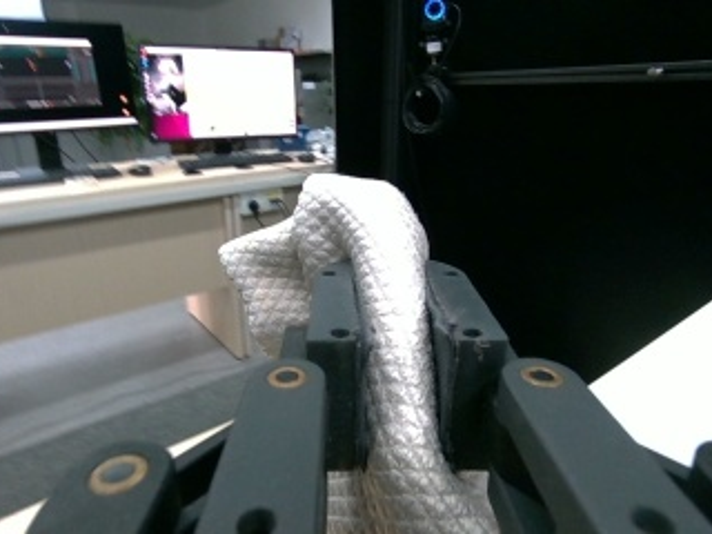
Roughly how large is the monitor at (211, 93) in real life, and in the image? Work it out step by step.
Physical span ~ 58.4 cm
Opposite edges: (145, 93), (294, 93)
Span in the image = 294 - 145 = 149 px
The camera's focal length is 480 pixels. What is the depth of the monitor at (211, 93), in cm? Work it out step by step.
Distance = focal length * physical span / span in the image = 480 * 58.4 / 149 = 188.1 cm
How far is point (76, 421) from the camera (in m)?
1.599
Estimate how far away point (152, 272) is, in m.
1.639
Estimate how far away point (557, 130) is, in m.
1.240
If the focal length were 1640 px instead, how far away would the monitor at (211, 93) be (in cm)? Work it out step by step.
Distance = focal length * physical span / span in the image = 1640 * 58.4 / 149 = 642.8 cm
